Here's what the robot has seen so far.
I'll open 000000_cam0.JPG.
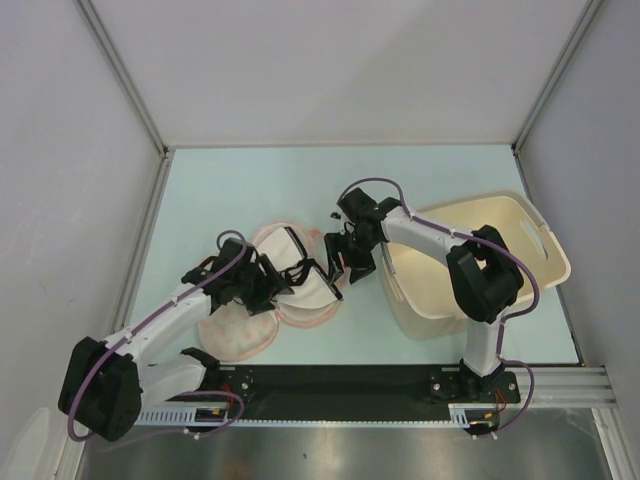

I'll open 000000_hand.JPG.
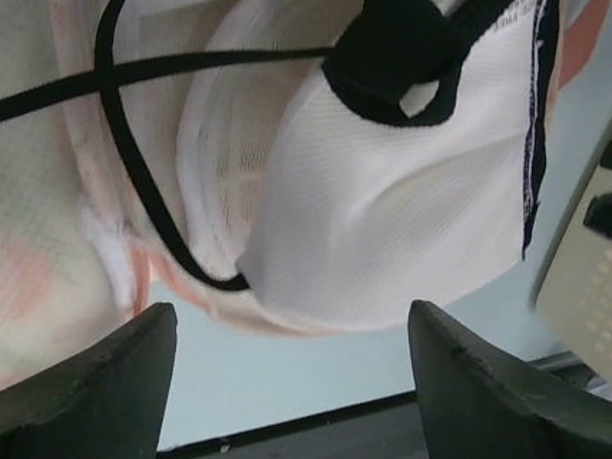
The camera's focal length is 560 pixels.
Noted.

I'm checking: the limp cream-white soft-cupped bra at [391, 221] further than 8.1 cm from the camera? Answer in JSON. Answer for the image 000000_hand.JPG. {"result": true}
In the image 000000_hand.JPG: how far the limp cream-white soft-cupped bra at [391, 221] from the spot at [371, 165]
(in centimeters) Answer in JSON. {"result_cm": 2.4}
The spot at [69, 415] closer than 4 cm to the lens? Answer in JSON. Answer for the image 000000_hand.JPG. {"result": false}
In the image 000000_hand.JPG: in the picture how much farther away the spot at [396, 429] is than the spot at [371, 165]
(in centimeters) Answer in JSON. {"result_cm": 23.8}
